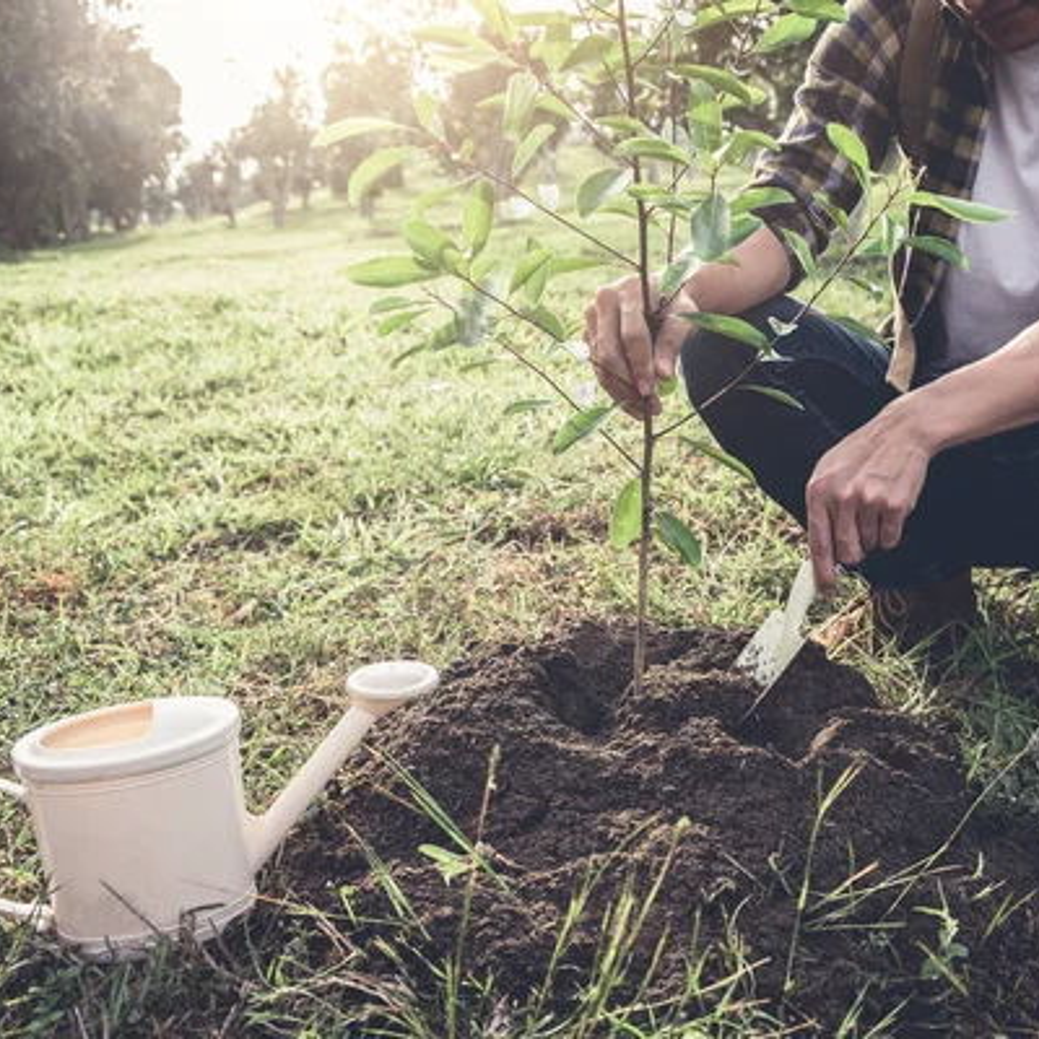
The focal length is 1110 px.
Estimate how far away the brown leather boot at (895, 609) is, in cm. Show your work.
Opposite edges: (814, 637), (977, 608)
Real size ~ 32.6 cm
Size in the image = sqrt((977 - 814)**2 + (637 - 608)**2) = 166 px
Distance = focal length * real size / size in the image = 1110 * 32.6 / 166 = 218.0 cm
